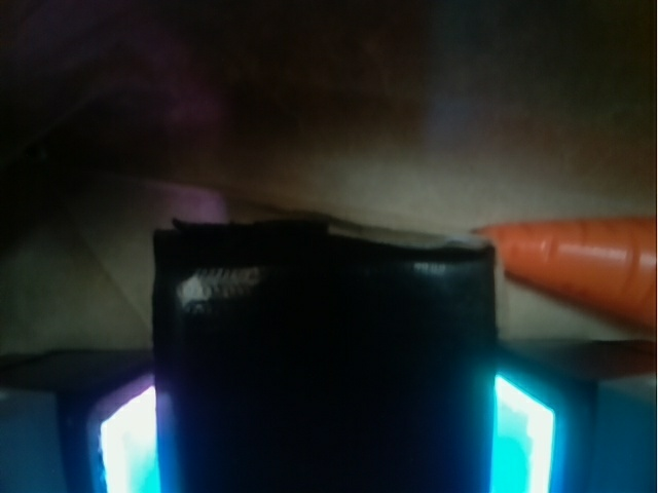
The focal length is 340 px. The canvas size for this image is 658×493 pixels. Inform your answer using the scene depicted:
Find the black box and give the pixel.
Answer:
(329, 369)

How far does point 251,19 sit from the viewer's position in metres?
0.074

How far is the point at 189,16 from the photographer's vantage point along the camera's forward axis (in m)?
0.075

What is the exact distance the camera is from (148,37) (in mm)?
75

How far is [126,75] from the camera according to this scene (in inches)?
2.94

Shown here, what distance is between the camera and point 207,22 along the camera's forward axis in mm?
74
